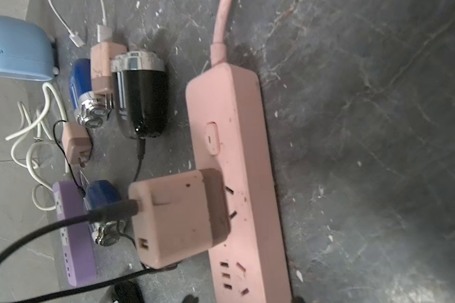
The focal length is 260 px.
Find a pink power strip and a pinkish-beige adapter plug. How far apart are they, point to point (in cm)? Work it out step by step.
Pink power strip: at (222, 94), depth ≈ 14.7 cm
Pinkish-beige adapter plug: at (181, 219), depth ≈ 13.2 cm
Offset across the image ≈ 6.7 cm
Depth offset = 14.7 − 13.2 = 1.5 cm
Distance = √(offset across the image² + depth offset²) = √(6.7² + 1.5²) = 6.9 cm
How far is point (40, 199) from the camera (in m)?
0.633
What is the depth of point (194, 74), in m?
0.207
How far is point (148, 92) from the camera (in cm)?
21.5
